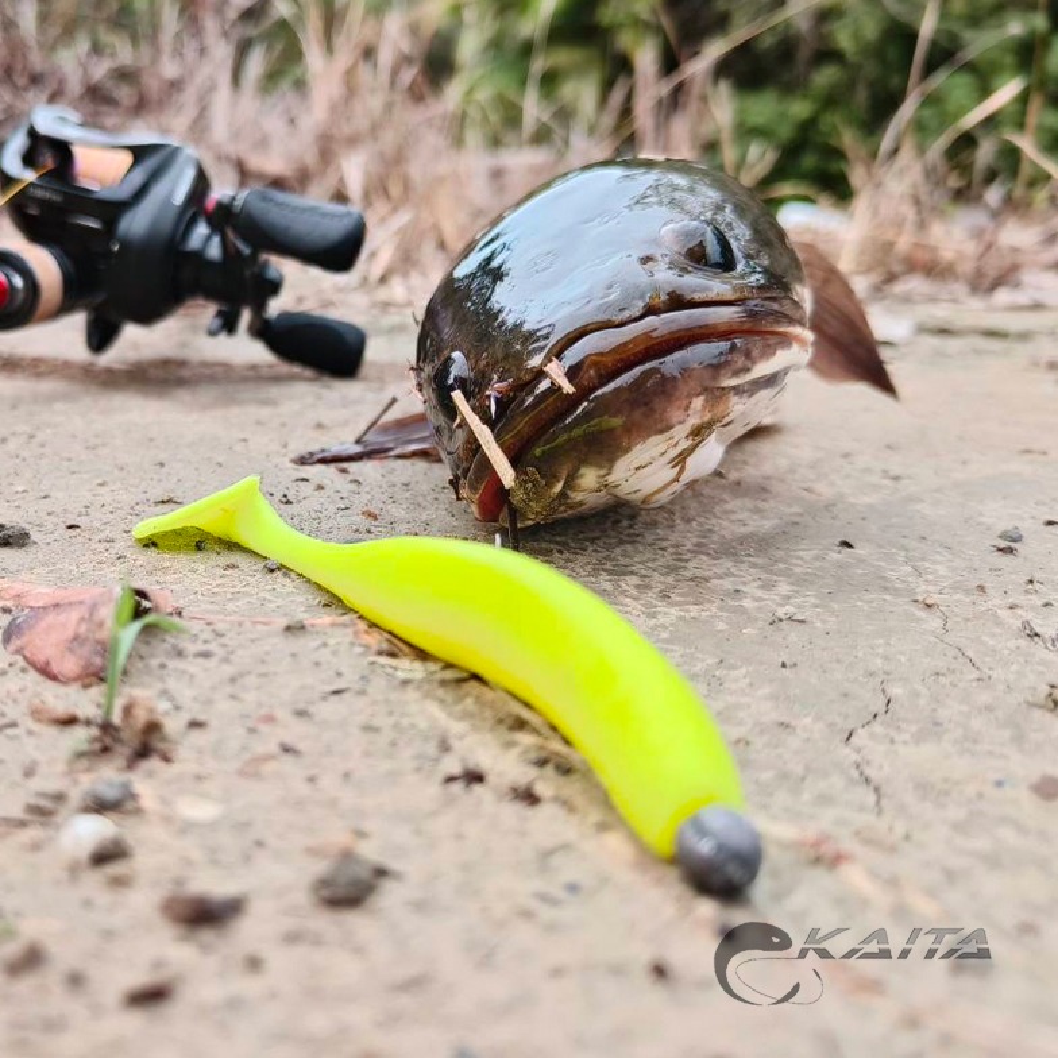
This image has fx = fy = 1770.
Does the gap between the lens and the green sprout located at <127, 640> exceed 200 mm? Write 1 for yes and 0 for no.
1
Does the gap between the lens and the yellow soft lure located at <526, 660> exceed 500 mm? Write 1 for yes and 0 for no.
0
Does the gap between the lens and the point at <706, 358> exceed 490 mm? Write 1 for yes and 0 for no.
0
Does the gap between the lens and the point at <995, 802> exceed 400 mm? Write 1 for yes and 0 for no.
0
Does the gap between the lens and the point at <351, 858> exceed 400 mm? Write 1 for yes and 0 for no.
0
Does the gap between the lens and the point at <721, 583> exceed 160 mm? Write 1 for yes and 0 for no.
1
